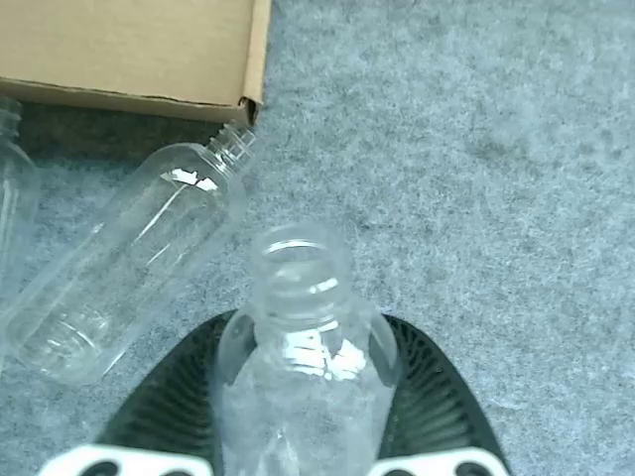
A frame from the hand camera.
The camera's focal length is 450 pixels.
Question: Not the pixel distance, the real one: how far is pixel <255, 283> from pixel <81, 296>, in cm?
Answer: ~7.1 centimetres

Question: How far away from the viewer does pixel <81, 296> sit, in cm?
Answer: ~18.6 centimetres

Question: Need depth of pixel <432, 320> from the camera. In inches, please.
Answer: ~8.1 inches

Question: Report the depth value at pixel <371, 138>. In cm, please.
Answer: ~19.9 centimetres

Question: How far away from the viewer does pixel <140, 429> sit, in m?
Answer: ~0.079 metres

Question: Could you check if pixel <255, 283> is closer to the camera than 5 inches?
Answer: no

